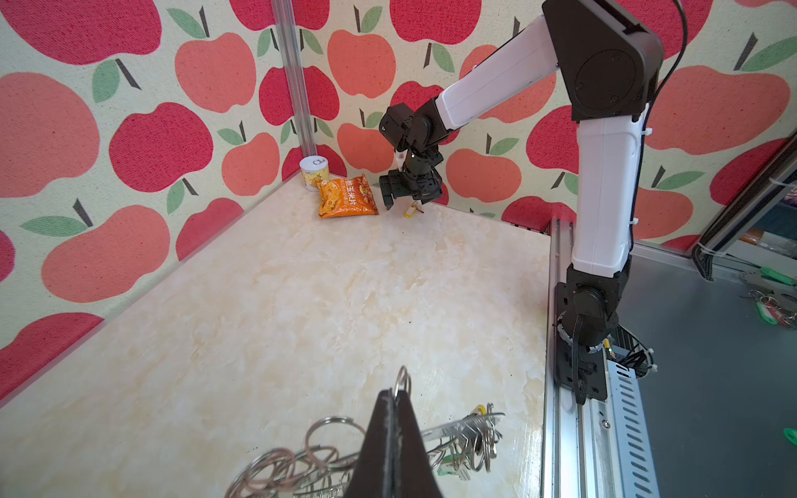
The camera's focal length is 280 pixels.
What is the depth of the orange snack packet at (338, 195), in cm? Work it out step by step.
Real size ≈ 12.7 cm
Edges: (321, 197), (372, 194)
Size in the image = √((372 − 321)² + (197 − 194)²) = 51 px
Distance from the camera = focal length × real size ÷ size in the image = 280 × 12.7 ÷ 51 = 69.7 cm
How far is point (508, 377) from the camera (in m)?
0.430
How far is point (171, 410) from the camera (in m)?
0.394
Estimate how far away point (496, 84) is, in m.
0.365
